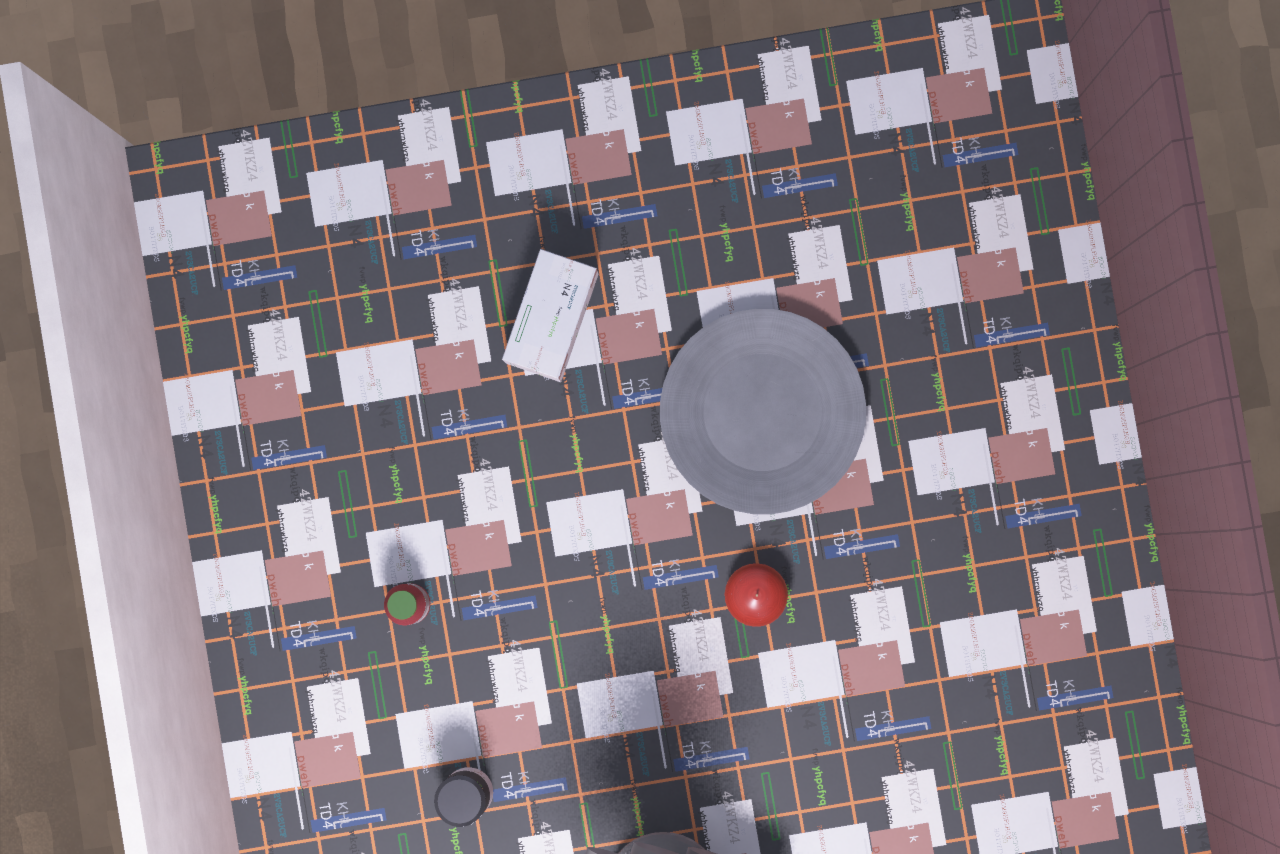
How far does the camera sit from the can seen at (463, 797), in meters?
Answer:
3.26
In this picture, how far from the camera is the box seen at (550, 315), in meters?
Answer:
3.34
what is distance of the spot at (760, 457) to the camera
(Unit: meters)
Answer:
3.40
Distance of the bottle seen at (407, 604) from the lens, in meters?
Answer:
3.30
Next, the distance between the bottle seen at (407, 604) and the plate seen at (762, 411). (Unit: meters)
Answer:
0.44
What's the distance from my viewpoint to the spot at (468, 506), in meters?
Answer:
3.41
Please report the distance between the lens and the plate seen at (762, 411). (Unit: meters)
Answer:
3.40
